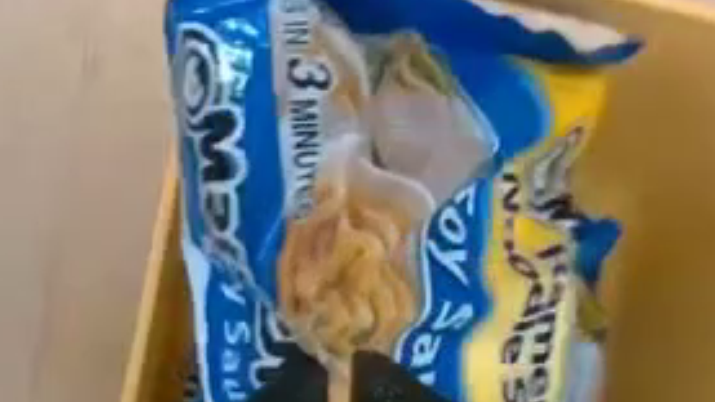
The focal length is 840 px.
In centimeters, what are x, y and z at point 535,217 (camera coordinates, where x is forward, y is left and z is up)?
(15.9, -3.2, -0.3)

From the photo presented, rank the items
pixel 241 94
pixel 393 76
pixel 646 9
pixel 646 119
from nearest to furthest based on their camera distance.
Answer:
pixel 241 94 < pixel 393 76 < pixel 646 9 < pixel 646 119

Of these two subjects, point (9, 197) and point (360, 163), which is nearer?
point (360, 163)

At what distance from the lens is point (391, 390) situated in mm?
92

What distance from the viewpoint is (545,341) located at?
6.14 inches

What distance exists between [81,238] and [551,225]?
138 millimetres

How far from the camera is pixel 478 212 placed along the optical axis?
0.15 meters

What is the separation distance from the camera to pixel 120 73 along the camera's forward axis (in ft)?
0.80

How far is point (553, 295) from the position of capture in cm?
15.9

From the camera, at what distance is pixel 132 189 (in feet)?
0.79

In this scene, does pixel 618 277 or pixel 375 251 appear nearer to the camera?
pixel 375 251

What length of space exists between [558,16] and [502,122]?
0.180 feet

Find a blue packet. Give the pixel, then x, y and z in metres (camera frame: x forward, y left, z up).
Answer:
(388, 256), at (0.134, -0.004, -0.009)

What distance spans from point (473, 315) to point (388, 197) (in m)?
0.03

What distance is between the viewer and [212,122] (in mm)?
120

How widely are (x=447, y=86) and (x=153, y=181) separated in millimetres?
121

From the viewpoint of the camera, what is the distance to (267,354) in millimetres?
120

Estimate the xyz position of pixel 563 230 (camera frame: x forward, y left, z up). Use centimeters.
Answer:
(16.3, -3.8, -0.6)
